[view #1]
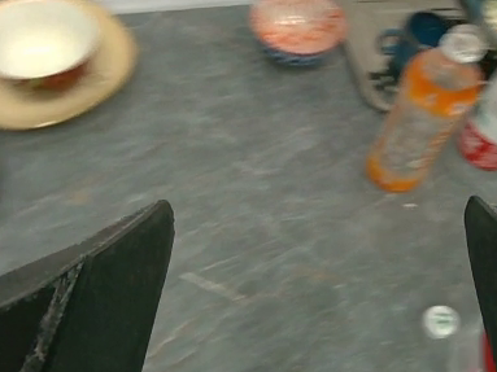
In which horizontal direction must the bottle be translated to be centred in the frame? Left
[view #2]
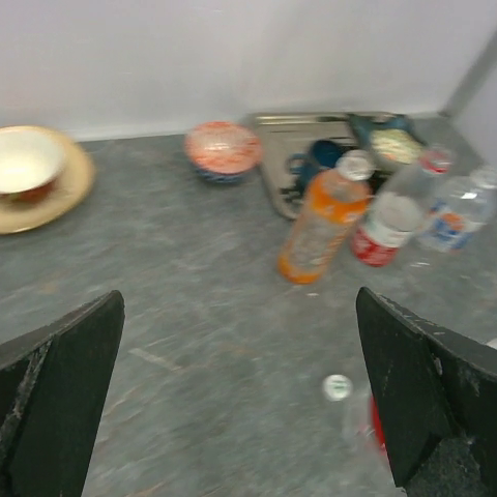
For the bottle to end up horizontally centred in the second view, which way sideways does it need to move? Left
